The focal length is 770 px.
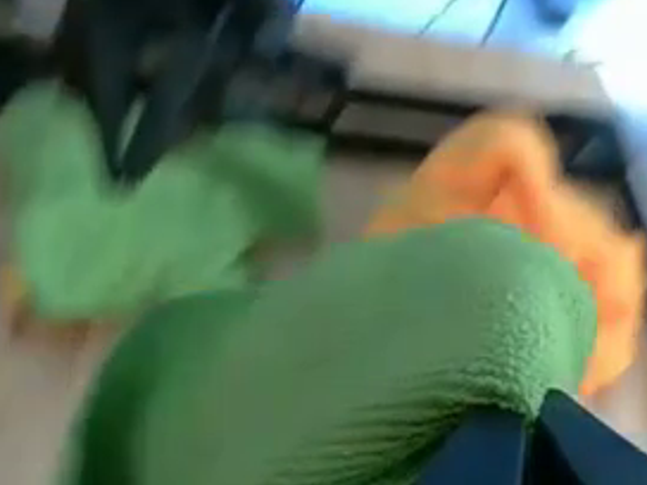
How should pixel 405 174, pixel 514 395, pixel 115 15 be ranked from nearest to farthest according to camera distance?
pixel 514 395 < pixel 115 15 < pixel 405 174

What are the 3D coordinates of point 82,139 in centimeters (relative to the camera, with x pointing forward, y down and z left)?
(50.9, -6.2, 14.4)

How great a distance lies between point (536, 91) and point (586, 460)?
0.69 metres

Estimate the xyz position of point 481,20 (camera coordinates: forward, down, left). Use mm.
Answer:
(2364, -682, -490)

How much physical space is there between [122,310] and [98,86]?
18.5 centimetres

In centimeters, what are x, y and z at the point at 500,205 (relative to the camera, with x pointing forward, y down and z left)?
(50.2, -2.4, -11.8)

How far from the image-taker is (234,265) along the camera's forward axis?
52.7 cm

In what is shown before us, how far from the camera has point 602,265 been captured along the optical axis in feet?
1.65

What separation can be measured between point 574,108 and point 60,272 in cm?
47.4

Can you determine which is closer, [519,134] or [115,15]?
[115,15]

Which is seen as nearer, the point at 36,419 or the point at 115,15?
the point at 115,15

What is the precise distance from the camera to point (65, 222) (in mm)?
471

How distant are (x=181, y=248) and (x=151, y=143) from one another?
164mm

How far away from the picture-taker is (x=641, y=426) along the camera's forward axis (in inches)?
20.19

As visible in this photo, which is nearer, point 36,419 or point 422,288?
point 422,288

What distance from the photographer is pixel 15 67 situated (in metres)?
0.60

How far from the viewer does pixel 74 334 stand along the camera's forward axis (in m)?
0.50

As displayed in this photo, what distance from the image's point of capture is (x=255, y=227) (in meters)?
0.55

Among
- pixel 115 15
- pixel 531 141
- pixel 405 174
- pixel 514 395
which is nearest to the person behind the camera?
pixel 514 395

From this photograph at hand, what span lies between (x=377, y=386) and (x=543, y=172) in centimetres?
43.5

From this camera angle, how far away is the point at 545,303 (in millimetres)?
104

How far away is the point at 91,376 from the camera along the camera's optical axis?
482 millimetres

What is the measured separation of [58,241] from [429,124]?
31.9 cm
